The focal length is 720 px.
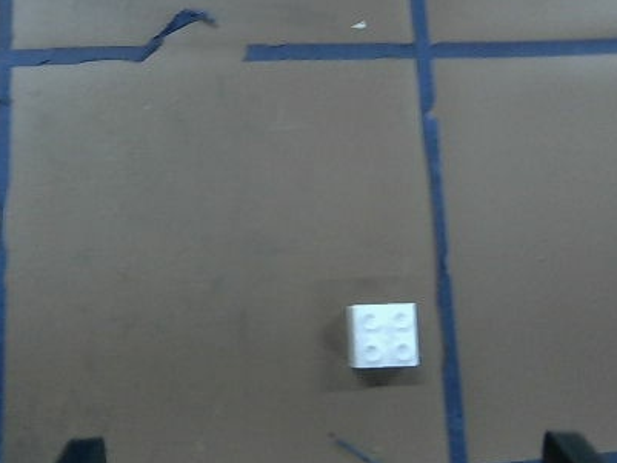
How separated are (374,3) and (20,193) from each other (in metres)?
0.227

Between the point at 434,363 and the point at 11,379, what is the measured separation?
8.66 inches

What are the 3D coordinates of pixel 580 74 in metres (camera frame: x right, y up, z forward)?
(0.161, 0.093, 0.429)

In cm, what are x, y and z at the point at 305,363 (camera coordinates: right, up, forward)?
(-0.2, -7.0, 38.1)

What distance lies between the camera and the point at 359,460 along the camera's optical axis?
1.242ft

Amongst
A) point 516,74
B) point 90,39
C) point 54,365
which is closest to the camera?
point 54,365

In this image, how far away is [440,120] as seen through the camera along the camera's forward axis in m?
0.412

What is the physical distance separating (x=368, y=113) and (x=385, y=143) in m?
0.020

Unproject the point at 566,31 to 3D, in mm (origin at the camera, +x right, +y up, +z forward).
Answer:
(154, 120, 431)

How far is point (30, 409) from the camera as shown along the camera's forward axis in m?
0.358

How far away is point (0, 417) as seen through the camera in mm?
355

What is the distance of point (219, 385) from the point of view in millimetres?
373

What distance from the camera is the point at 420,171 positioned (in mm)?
406

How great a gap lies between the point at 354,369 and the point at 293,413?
0.129ft

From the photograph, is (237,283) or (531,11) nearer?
(237,283)

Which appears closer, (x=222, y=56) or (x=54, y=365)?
(x=54, y=365)

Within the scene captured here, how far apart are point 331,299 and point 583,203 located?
15.6cm

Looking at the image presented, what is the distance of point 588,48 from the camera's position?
1.417 ft

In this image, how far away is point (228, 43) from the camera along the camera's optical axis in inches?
15.74

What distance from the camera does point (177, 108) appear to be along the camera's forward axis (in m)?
0.390

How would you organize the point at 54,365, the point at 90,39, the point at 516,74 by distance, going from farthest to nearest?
the point at 516,74
the point at 90,39
the point at 54,365

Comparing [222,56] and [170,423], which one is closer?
[170,423]

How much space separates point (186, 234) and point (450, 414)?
16.9cm
